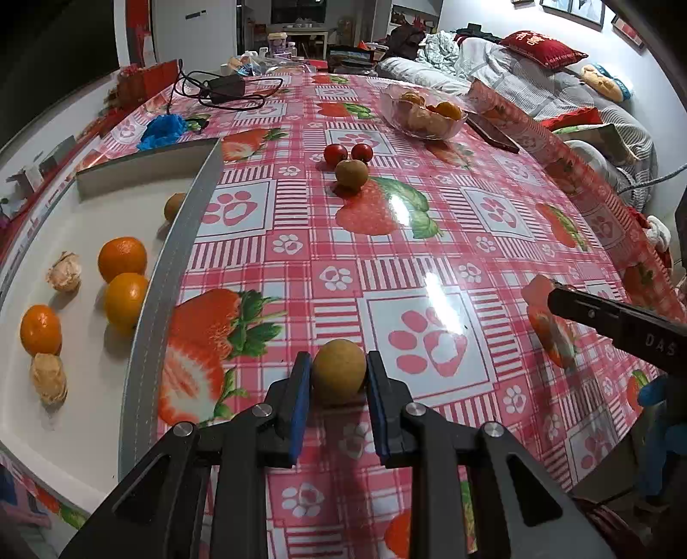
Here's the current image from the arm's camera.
If I want to set a napkin beside the brown fruit at (175, 201) on the side facing the round brown-green fruit at (339, 365), which side of the brown fruit at (175, 201) is that in the image, left or right? right
If the round brown-green fruit at (339, 365) tows the brown fruit at (175, 201) behind it, which way is the pair heading in the image, right or left? right
Would a depth camera at this viewpoint give the brown fruit at (175, 201) a greater depth reading than the round brown-green fruit at (339, 365)? yes
Suppose a lens blur is added that grows stronger with distance from the camera. Which of the round brown-green fruit at (339, 365) or the brown fruit at (175, 201) would be more blurred? the brown fruit
